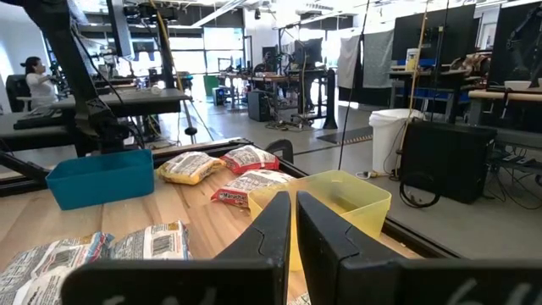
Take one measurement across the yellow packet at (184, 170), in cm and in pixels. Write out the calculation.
Real size: about 11.9 cm
Edge pixels: (165, 180), (211, 157)
Size in the image = sqrt((211 - 165)^2 + (180 - 157)^2) = 51 px
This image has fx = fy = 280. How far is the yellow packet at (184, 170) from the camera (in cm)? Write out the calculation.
Distance from the camera = focal length * real size / size in the image = 280 * 11.9 / 51 = 65.3 cm
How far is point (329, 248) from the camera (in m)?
0.06
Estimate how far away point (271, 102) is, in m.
5.69
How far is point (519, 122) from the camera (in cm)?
216.2
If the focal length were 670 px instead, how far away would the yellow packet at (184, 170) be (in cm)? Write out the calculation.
Distance from the camera = focal length * real size / size in the image = 670 * 11.9 / 51 = 156.3 cm
